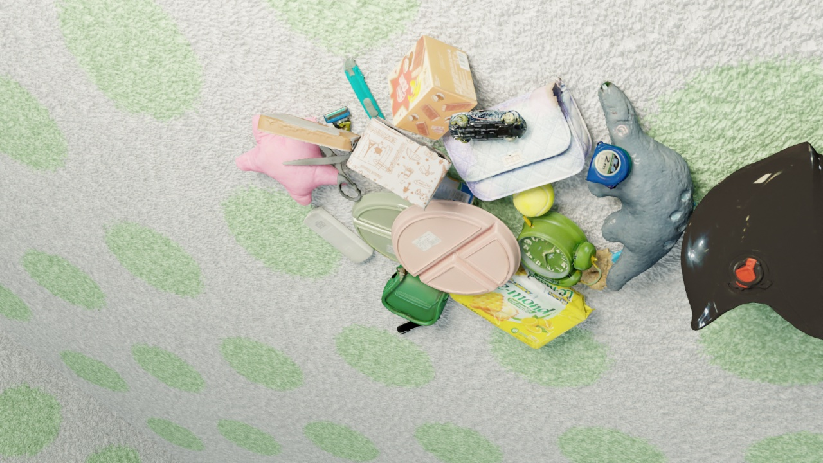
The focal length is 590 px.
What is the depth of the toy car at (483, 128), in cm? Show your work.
Opposite edges: (449, 127), (526, 123)
Actual size parallel to the image plane ≈ 10.5 cm
Apparent size = √((526 − 449)² + (127 − 123)²) = 77 px
Depth = focal length × actual size / apparent size = 590 × 10.5 / 77 = 80.5 cm
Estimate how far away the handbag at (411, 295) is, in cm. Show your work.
Opposite edges: (386, 283), (440, 315)
Actual size parallel to the image plane ≈ 12.8 cm
Apparent size = √((440 − 386)² + (315 − 283)²) = 63 px
Depth = focal length × actual size / apparent size = 590 × 12.8 / 63 = 119.9 cm
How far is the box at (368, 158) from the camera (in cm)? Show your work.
Opposite edges: (264, 114), (433, 195)
Actual size parallel to the image plane ≈ 27.5 cm
Apparent size = √((433 − 264)² + (195 − 114)²) = 187 px
Depth = focal length × actual size / apparent size = 590 × 27.5 / 187 = 86.8 cm
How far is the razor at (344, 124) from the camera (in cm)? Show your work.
Opposite edges: (328, 113), (346, 177)
Actual size parallel to the image plane ≈ 11.4 cm
Apparent size = √((346 − 328)² + (177 − 113)²) = 66 px
Depth = focal length × actual size / apparent size = 590 × 11.4 / 66 = 101.9 cm
